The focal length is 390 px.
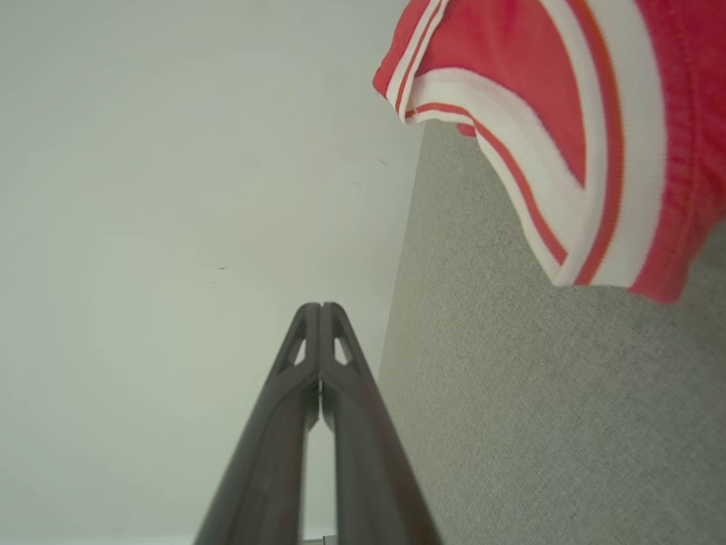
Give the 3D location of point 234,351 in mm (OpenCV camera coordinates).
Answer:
(-207, 128, 617)

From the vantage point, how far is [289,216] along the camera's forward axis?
575 millimetres

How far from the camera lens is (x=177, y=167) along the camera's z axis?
20.11 inches

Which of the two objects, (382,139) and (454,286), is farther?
(382,139)

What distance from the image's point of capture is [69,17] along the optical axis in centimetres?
40.9

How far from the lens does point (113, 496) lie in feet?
2.288

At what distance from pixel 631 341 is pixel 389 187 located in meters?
0.452

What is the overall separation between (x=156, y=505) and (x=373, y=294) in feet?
1.966

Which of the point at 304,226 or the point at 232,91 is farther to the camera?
the point at 304,226

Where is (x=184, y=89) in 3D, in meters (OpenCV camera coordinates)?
(-0.222, -0.228, 0.470)

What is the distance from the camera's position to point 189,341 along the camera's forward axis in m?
0.597

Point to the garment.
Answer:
(541, 106)

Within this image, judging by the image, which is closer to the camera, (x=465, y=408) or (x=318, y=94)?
(x=465, y=408)

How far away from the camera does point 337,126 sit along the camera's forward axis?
52.0 cm

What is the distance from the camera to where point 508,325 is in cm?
23.1

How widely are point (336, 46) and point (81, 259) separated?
0.465 m

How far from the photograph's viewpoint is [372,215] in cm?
59.5

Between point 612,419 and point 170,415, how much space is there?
0.693 meters
